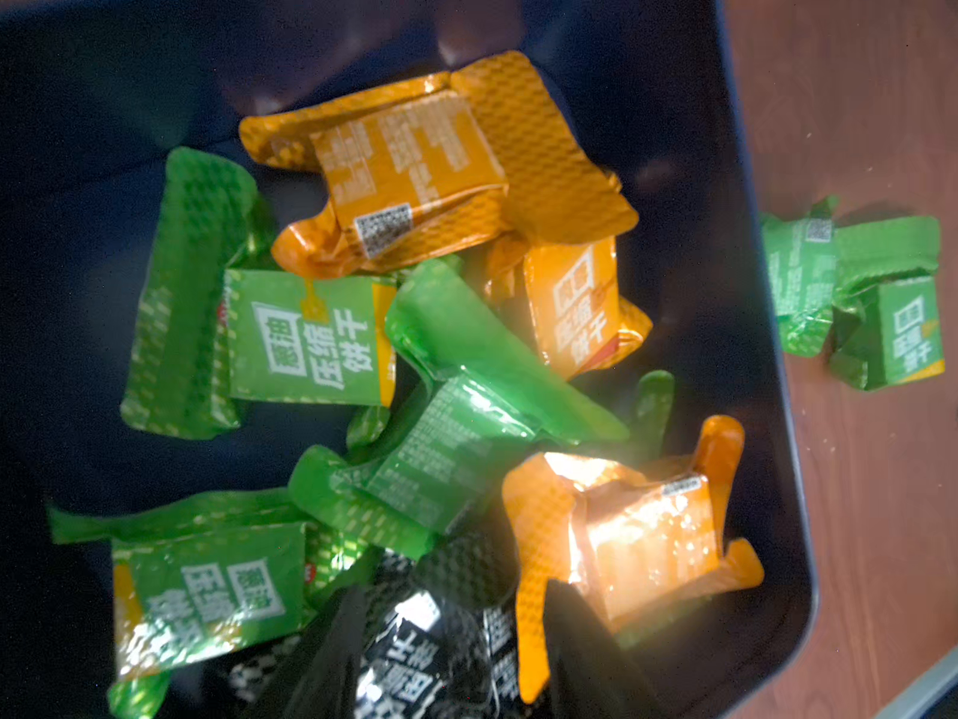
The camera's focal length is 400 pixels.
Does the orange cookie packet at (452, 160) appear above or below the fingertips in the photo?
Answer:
Above.
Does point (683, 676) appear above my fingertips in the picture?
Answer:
No.
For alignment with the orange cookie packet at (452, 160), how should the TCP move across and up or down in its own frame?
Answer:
0.2 centimeters to the left, 8.6 centimeters up.
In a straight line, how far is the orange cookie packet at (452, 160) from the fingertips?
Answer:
Roughly 10.1 centimeters.
